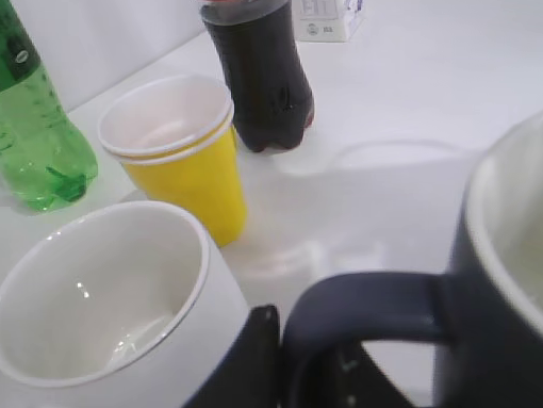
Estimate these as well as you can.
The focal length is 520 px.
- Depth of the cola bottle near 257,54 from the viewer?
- 0.323 meters
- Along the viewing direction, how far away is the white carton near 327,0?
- 0.463 meters
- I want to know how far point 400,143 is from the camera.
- 0.347 meters
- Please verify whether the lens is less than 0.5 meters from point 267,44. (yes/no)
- yes
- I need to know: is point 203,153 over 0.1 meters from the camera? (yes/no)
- yes
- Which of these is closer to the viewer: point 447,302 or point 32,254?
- point 447,302
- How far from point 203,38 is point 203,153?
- 0.333 meters
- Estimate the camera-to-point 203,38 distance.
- 0.557 meters
